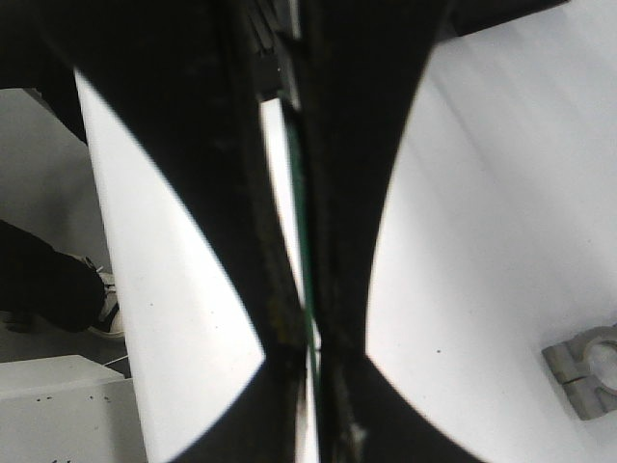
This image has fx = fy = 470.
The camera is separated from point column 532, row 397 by 250mm.
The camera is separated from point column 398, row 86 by 65mm.
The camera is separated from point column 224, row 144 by 64mm.
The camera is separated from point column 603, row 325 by 263mm.
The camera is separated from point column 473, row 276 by 280mm.
